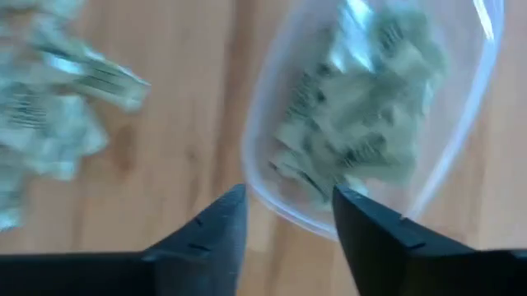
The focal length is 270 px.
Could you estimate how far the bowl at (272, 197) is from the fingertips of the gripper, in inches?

Distance is 2.7 in.

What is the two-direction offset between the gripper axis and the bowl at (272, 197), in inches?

Move 0.3 in to the left and 1.4 in down.

